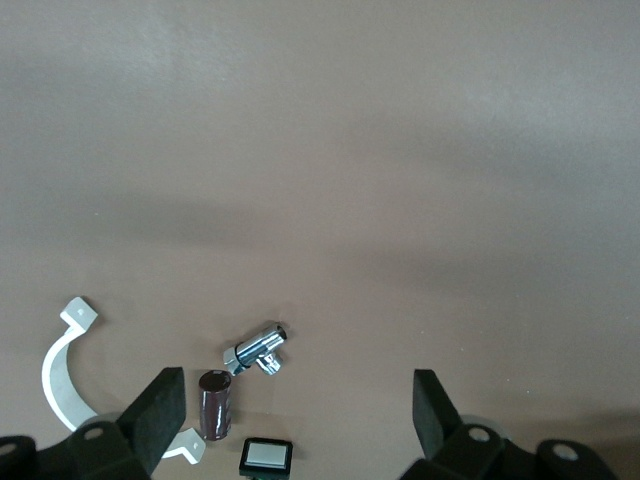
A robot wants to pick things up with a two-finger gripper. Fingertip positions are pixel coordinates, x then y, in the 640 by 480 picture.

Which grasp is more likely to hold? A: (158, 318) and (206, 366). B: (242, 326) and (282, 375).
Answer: B

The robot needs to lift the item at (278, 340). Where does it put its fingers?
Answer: [[245, 326], [278, 374]]

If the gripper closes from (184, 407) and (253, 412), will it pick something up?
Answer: Yes

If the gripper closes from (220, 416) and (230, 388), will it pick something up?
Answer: No

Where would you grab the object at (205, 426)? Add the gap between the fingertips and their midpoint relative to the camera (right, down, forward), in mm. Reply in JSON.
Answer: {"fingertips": [[193, 398], [243, 401]], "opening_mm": 49, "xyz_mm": [-102, 152, 376]}

